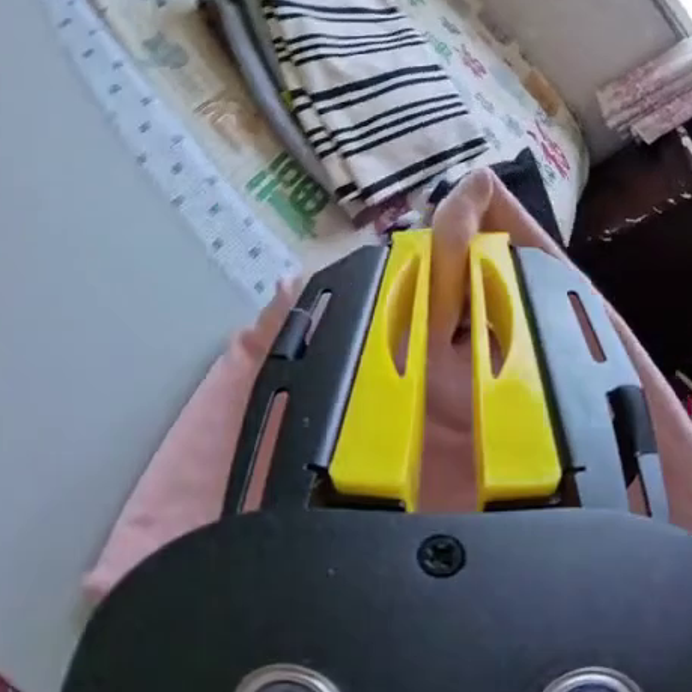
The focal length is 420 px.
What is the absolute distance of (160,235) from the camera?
352mm

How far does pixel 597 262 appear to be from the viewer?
1.003 metres

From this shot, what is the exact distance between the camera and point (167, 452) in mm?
302

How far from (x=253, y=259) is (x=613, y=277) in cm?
102.8

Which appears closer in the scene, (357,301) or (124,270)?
(357,301)

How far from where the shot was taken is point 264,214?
1.434ft

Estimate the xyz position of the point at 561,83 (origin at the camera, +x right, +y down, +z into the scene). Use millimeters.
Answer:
(725, -887, 1119)

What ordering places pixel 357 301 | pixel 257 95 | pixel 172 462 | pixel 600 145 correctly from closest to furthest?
pixel 357 301 → pixel 172 462 → pixel 257 95 → pixel 600 145

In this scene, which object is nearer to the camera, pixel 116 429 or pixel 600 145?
pixel 116 429

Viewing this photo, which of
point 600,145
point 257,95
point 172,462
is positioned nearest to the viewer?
point 172,462

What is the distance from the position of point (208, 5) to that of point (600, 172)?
1288mm

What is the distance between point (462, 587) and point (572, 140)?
1.430m

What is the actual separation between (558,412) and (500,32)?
152.0cm

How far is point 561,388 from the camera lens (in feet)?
0.242

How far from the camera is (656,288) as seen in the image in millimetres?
945

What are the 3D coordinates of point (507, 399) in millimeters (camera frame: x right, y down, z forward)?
(29, 11, 76)

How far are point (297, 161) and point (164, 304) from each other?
0.243 meters

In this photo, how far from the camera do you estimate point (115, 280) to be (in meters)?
0.322

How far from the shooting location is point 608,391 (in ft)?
0.233

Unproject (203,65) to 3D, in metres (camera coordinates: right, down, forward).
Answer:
(-0.190, -0.315, 0.425)

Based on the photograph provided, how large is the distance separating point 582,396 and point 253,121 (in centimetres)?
48.8

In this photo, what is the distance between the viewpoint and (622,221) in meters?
0.903
